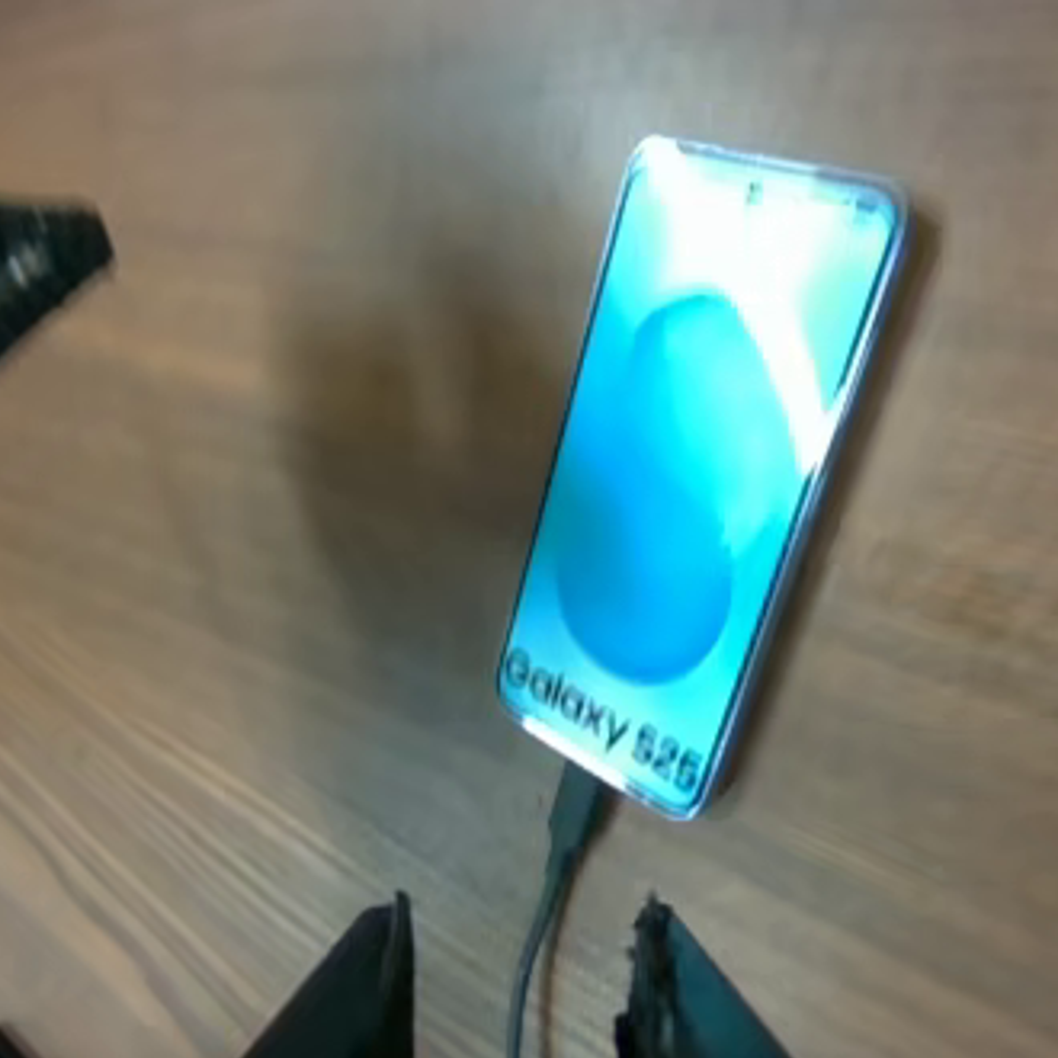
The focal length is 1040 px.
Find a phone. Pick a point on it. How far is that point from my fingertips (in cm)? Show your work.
Where the fingertips would meet: pixel (520, 956), depth ≈ 9.5 cm
Phone: pixel (758, 242), depth ≈ 22.1 cm
Ahead = object depth − fingertip depth = 22.1 − 9.5 = 12.6 cm
Right of the fingertips ≈ 5.0 cm
Down from the fingertips ≈ -10.6 cm
Straight-line distance = √(ahead² + right² + down²) = √(12.6² + 5.0² + (-10.6)²) = 17.2 cm
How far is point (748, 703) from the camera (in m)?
0.239
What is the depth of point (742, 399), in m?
0.226
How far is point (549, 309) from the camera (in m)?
0.268
